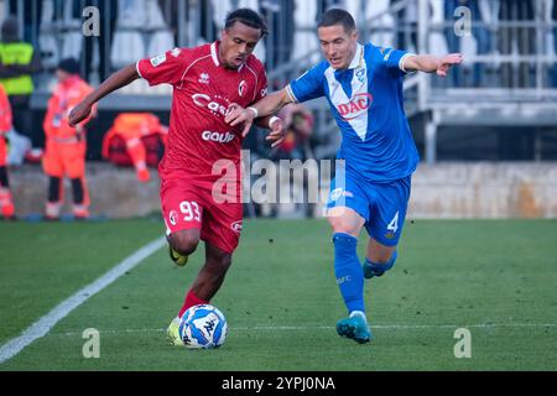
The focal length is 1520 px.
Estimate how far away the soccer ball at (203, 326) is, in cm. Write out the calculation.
Edges: (178, 326), (227, 326)
True span: about 30.7 cm
Apparent span = 227 - 178 = 49 px
Distance from the camera = focal length * true span / apparent span = 1520 * 30.7 / 49 = 952.3 cm
